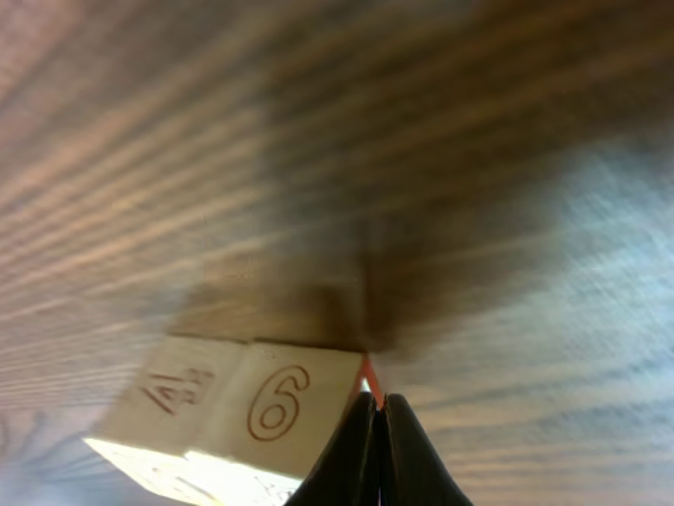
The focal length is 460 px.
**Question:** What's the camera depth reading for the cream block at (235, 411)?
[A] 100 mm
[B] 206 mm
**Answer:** [A]

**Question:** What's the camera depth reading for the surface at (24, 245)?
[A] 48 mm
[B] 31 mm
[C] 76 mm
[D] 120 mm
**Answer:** [D]

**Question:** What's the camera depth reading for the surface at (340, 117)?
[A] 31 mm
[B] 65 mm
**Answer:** [B]

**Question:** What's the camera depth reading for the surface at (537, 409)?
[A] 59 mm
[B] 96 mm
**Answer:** [B]

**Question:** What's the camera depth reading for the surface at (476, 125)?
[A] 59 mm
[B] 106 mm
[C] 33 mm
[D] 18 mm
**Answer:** [A]

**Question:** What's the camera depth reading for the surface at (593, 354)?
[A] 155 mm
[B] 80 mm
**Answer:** [B]

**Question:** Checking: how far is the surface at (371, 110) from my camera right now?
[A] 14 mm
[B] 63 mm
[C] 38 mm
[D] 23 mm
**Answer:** [B]

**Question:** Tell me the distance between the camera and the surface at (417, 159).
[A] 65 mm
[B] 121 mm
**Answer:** [A]

